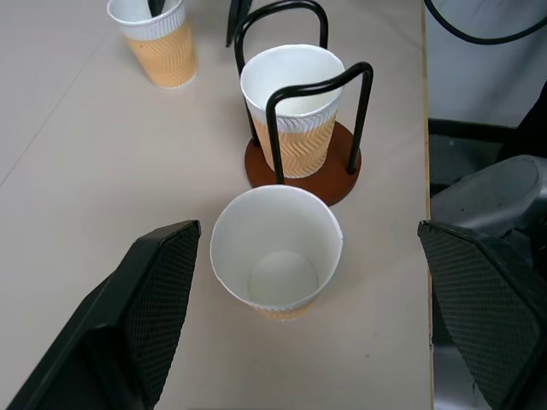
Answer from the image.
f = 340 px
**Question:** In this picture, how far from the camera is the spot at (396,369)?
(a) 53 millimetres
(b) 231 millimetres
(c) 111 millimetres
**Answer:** b

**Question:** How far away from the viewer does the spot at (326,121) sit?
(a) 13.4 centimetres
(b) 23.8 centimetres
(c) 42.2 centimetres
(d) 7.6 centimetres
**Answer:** b

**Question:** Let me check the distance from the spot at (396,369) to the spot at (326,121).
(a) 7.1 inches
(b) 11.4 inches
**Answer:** a

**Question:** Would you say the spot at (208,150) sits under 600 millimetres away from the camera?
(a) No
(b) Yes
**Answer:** b

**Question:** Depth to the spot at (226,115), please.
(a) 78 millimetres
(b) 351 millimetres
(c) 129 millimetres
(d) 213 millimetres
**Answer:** b

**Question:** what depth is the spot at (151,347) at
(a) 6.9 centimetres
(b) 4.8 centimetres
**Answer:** a

